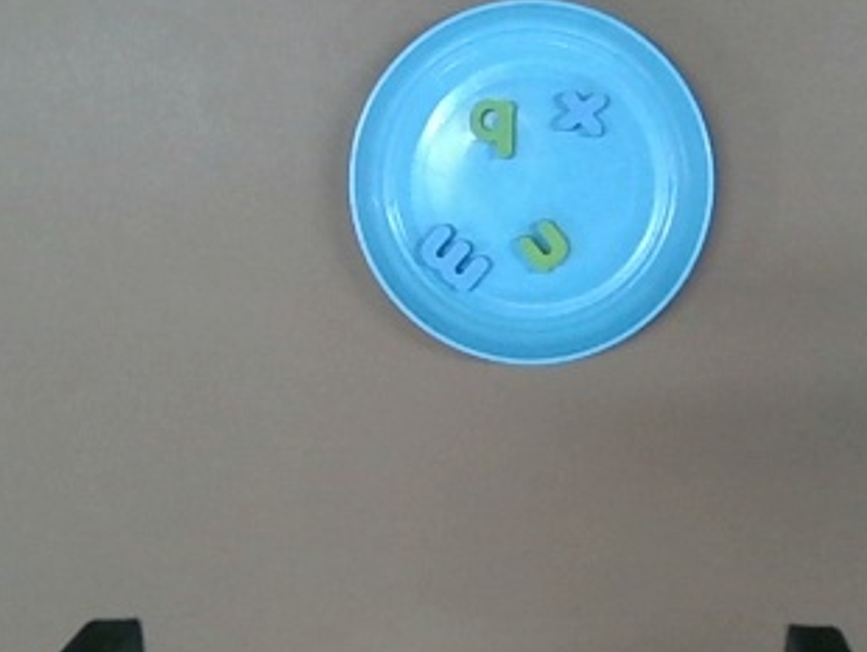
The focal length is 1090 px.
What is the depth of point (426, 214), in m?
0.613
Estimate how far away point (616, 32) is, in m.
0.588
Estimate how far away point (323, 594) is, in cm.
64.5
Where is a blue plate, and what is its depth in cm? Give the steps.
Pixel: (532, 166)
Edge pixels: (350, 181), (711, 181)
Size in pixels = 711 - 350 = 361 px
Physical size ≈ 19.8 cm
Distance = focal length * physical size / size in pixels = 1090 * 19.8 / 361 = 59.8 cm
